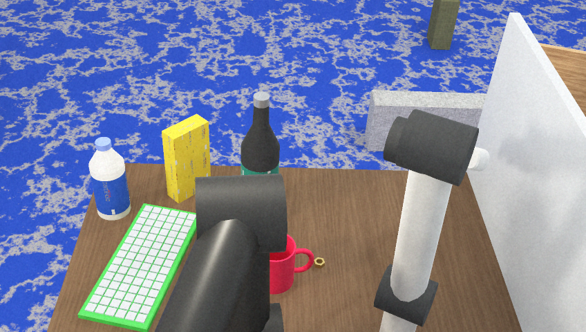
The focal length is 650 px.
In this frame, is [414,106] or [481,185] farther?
[414,106]

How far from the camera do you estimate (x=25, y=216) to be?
2.334 metres

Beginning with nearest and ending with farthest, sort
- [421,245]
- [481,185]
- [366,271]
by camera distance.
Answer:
[421,245], [366,271], [481,185]

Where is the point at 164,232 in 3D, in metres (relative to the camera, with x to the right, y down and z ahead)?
(-0.258, 0.134, 1.313)

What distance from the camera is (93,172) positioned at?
1.282 m

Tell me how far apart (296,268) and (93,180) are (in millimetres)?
440

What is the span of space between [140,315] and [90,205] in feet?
1.103

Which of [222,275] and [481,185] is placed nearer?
[222,275]

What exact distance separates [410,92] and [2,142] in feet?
5.490

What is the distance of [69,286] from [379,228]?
0.627 metres

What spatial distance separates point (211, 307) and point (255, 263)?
0.131 meters

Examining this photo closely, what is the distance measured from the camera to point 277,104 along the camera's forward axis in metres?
2.962

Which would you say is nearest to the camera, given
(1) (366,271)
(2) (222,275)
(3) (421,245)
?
(2) (222,275)

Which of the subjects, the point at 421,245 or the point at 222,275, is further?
the point at 421,245

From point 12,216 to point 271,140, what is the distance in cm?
146.9

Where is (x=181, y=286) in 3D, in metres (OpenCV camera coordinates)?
(-0.134, 0.144, 0.782)

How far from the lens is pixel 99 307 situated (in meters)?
1.162

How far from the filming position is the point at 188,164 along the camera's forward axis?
1.368m

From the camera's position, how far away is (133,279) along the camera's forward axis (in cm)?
121.9

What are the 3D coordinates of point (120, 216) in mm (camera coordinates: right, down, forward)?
(-359, 104, 1357)

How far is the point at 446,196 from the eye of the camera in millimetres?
809

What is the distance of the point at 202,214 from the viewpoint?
830 millimetres

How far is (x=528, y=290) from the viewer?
3.825 feet
